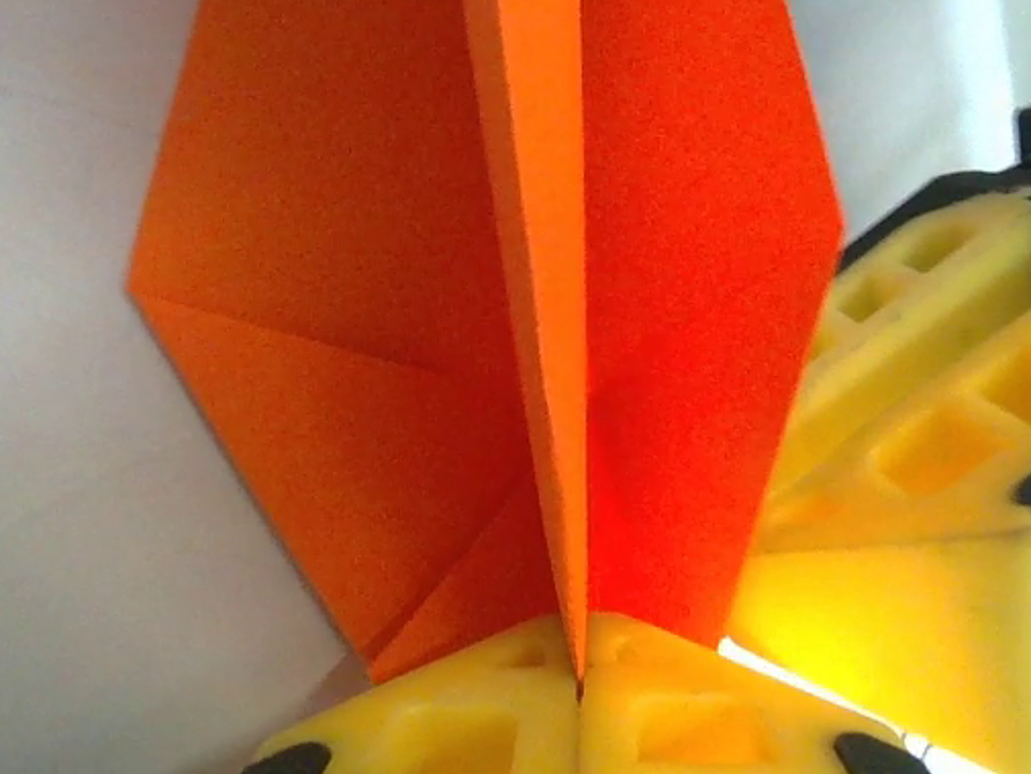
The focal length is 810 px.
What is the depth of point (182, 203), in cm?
7.1
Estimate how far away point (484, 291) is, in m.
0.080
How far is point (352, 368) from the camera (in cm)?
8.0
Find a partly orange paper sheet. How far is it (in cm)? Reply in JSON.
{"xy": [501, 41], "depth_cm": 4.4}
